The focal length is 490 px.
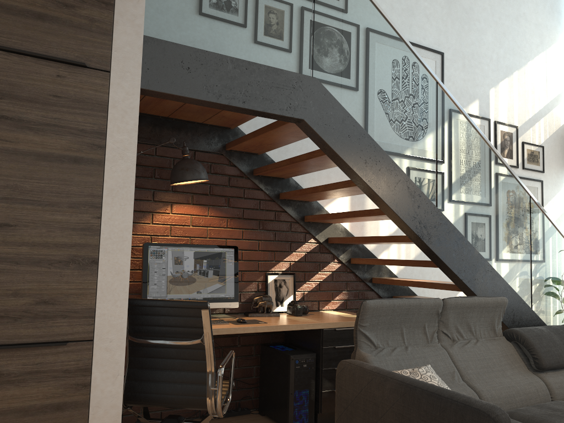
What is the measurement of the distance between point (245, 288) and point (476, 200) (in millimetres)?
1874

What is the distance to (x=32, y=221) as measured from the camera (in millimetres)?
1947

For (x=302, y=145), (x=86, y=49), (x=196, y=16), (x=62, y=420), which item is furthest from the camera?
(x=302, y=145)

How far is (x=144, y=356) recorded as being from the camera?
97.8 inches

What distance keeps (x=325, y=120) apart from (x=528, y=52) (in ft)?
14.3

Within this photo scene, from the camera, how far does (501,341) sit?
3322 millimetres

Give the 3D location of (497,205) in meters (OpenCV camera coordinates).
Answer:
(1.63, -0.05, 3.69)

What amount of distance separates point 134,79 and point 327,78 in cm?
124

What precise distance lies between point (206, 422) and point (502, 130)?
4.67 metres

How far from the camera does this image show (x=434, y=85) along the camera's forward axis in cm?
343

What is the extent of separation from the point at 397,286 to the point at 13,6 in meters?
3.80

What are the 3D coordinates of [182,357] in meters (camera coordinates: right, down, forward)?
(-0.50, 0.74, 2.46)

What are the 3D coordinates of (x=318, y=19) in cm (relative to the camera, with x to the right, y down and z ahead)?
(22, -117, 296)

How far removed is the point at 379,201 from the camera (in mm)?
3104

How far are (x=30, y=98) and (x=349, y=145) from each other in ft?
5.70

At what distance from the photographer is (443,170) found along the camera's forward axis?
3427 mm

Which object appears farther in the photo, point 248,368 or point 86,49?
point 248,368

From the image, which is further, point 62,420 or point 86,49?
point 86,49

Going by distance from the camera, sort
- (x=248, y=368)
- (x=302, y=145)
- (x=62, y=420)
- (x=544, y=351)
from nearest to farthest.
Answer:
(x=62, y=420) → (x=544, y=351) → (x=248, y=368) → (x=302, y=145)

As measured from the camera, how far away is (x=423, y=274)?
4857 mm

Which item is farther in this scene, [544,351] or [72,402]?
[544,351]

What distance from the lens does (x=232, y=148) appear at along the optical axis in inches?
149

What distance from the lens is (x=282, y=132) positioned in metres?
3.25
